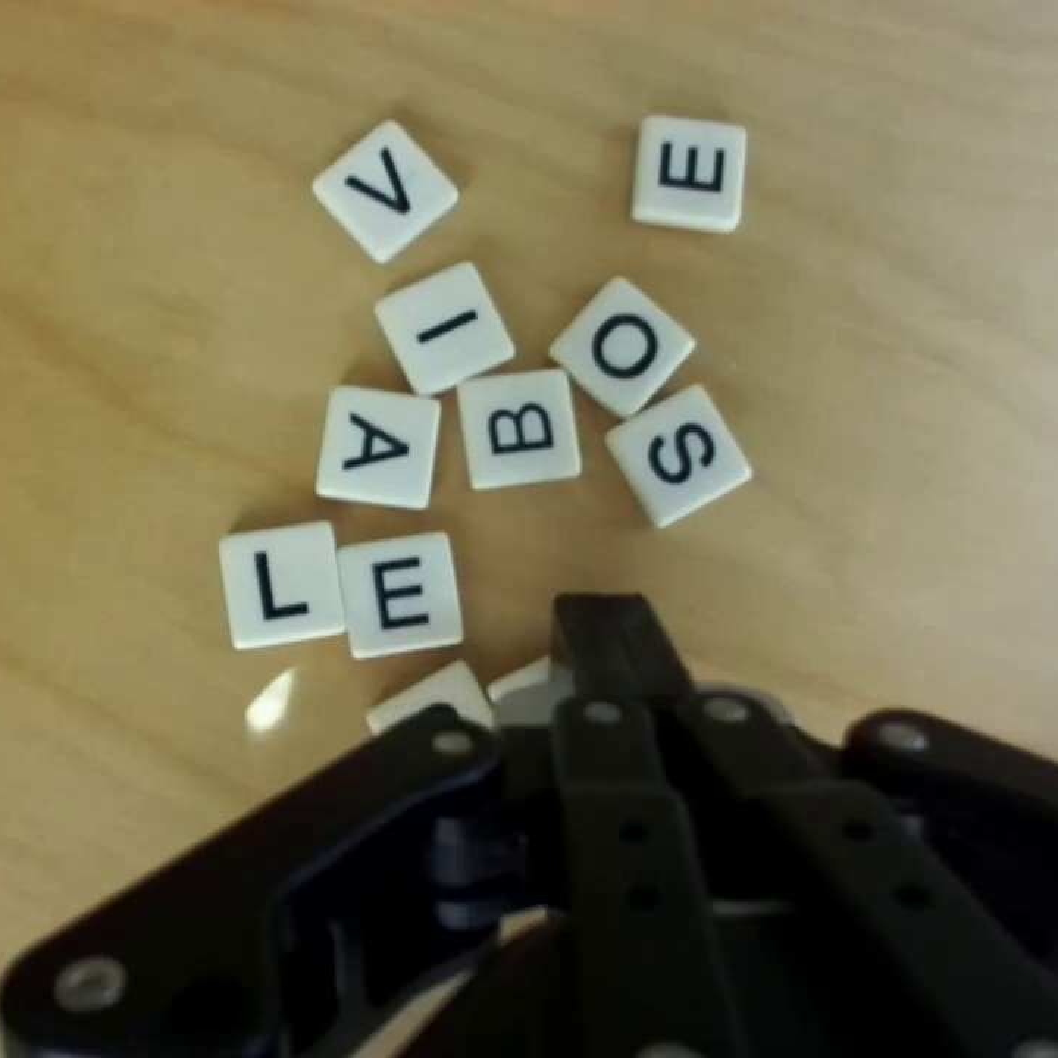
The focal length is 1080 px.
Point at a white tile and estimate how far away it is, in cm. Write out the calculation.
Location: (448, 340)
Edges: (395, 354), (493, 305)
Size in the image = √((493 − 395)² + (354 − 305)²) = 110 px
Real size ≈ 1.9 cm
Depth = focal length × real size / size in the image = 1080 × 1.9 / 110 = 18.7 cm
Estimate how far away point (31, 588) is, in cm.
17.7
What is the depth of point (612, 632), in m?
0.15
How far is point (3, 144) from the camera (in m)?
0.19
